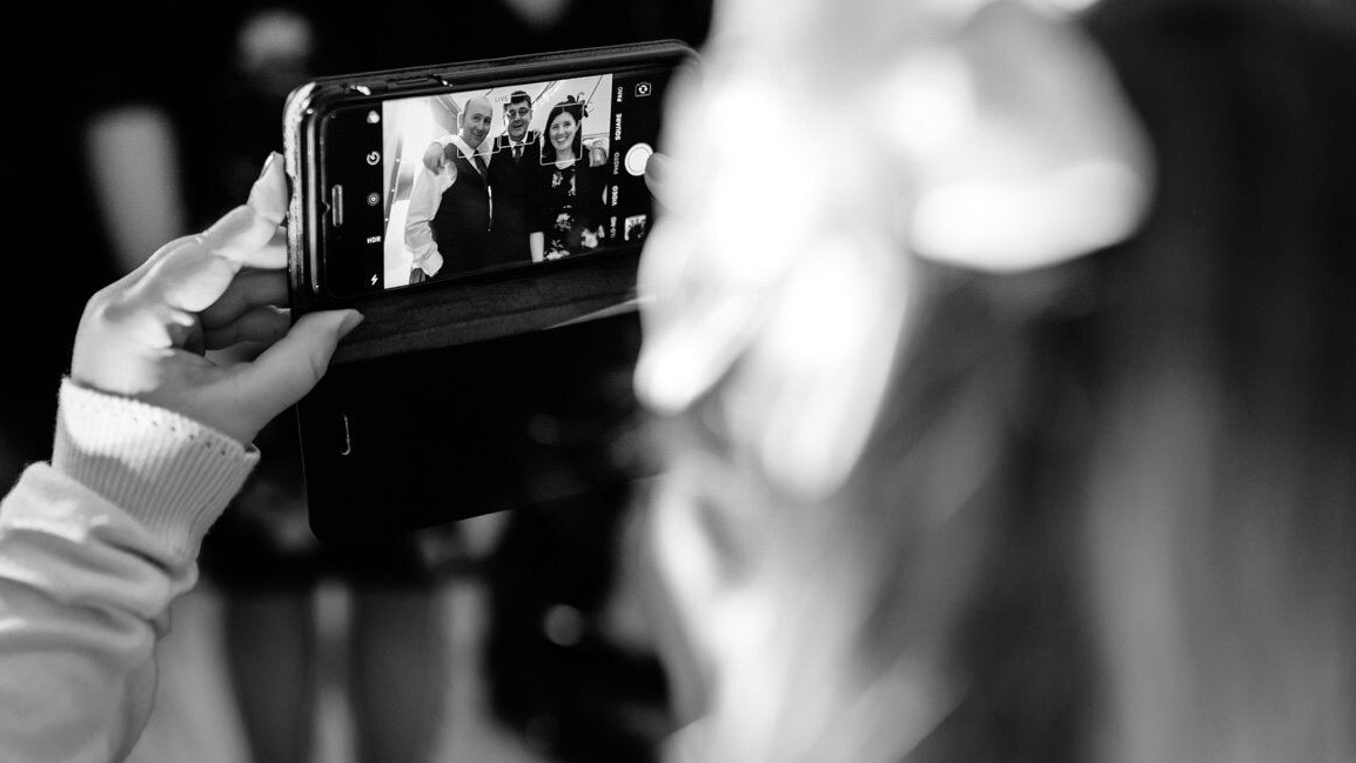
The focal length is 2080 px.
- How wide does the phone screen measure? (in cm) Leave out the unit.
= 6.4
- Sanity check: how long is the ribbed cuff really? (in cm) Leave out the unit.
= 5.6
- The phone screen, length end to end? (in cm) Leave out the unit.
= 11.6
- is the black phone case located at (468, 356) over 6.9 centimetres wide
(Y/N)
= Y
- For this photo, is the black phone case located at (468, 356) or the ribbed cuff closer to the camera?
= ribbed cuff
